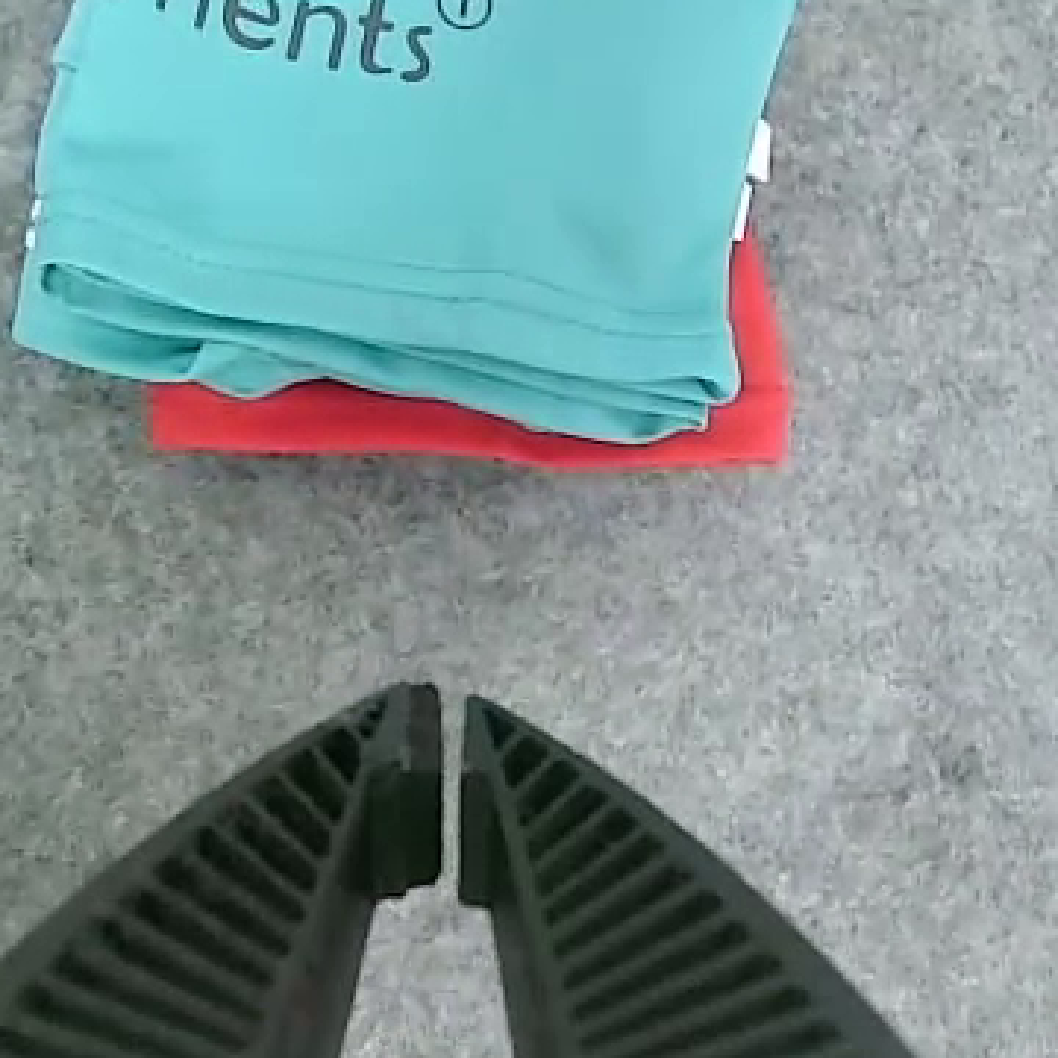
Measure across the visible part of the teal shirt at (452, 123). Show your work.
True span ≈ 14.8 cm
Endpoints: (49, 106), (768, 138)
Span in pixels = sqrt((768 - 49)^2 + (138 - 106)^2) = 720 px
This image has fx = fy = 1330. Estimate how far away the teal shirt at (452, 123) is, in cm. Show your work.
Depth = focal length * true span / span in pixels = 1330 * 14.8 / 720 = 27.3 cm
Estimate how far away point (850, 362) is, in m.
0.347
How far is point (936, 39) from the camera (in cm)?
35.9
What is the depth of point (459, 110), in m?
0.273
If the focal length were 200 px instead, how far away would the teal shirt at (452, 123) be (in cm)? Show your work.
Depth = focal length * true span / span in pixels = 200 * 14.8 / 720 = 4.1 cm
